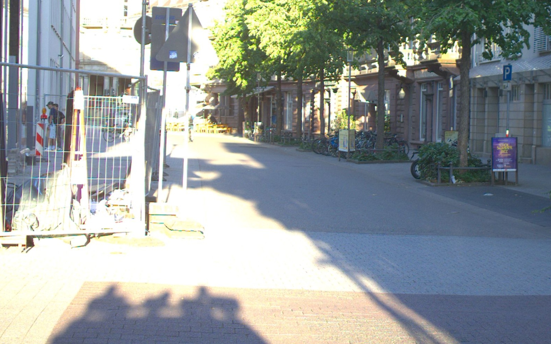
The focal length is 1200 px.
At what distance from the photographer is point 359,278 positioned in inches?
483

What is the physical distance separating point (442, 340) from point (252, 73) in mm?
69156

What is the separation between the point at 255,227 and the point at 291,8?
4287 cm

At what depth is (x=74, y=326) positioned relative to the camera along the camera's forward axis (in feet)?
28.5

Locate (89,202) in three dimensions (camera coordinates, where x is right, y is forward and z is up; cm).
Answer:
(-237, 1532, -38)

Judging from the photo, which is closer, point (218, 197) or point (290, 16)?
point (218, 197)

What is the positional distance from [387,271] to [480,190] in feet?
55.5

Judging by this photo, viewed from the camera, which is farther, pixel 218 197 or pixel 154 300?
pixel 218 197

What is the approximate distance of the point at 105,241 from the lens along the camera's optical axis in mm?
14579

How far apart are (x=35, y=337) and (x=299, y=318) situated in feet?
7.21

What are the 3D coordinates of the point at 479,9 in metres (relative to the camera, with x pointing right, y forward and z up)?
(5.05, 29.45, 3.99)

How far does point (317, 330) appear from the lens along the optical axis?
8.99m

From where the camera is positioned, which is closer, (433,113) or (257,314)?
(257,314)

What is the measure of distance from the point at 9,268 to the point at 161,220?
14.4 ft

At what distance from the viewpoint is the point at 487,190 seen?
2940 centimetres

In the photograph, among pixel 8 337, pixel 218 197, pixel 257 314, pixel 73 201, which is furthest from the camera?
pixel 218 197

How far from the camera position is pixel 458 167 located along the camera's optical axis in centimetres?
3210

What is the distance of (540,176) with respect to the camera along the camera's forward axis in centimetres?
3506

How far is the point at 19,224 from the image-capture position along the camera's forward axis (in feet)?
45.1

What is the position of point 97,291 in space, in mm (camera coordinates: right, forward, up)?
(-1542, 10430, -1033)

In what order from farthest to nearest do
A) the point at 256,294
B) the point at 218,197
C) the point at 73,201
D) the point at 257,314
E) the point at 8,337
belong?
the point at 218,197 → the point at 73,201 → the point at 256,294 → the point at 257,314 → the point at 8,337

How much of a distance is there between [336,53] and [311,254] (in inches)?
1729

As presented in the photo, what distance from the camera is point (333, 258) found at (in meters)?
14.2
